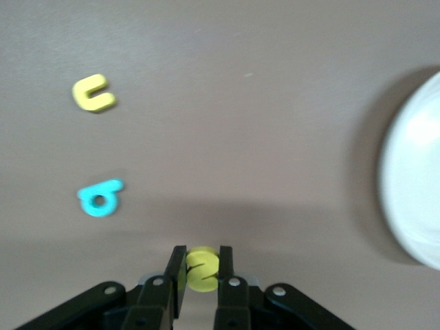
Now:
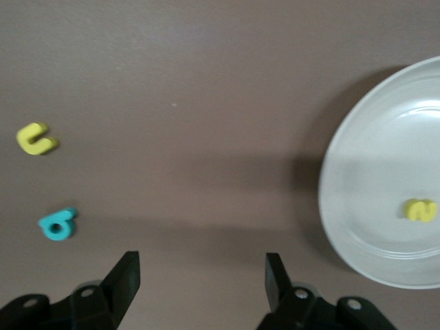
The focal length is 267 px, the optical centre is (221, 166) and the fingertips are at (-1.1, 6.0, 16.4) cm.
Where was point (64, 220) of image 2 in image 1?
[110, 192]
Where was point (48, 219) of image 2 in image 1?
[91, 190]
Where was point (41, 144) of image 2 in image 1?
[99, 99]
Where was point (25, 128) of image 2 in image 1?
[85, 80]
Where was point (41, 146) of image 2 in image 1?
[98, 102]
